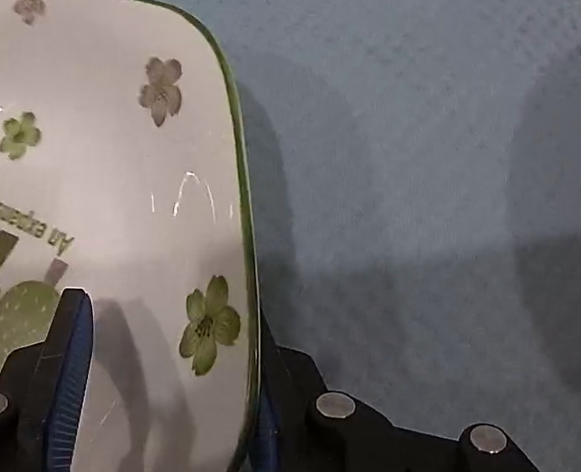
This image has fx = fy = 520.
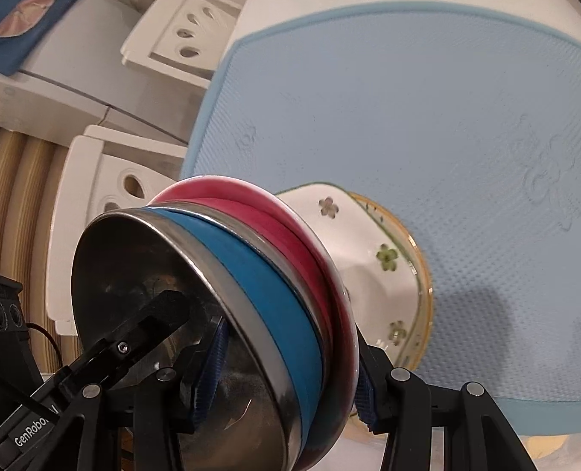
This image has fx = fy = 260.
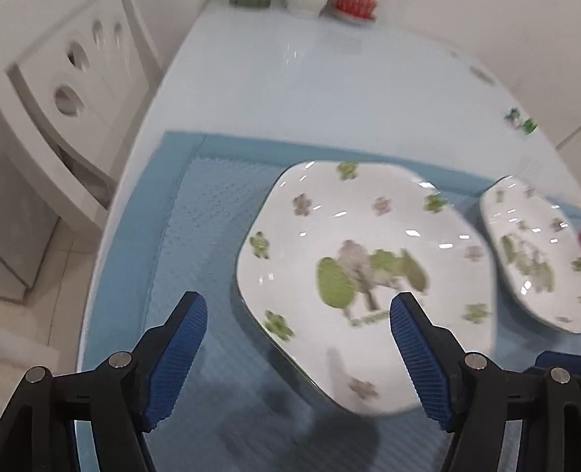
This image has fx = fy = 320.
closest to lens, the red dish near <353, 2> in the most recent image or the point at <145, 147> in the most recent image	the point at <145, 147> in the most recent image
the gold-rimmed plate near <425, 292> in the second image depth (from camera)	15.6 cm
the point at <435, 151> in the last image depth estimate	35.3 cm
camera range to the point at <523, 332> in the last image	22.3 cm
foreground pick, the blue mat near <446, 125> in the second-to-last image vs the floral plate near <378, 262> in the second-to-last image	the floral plate
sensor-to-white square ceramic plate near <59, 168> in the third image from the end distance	14.2 cm
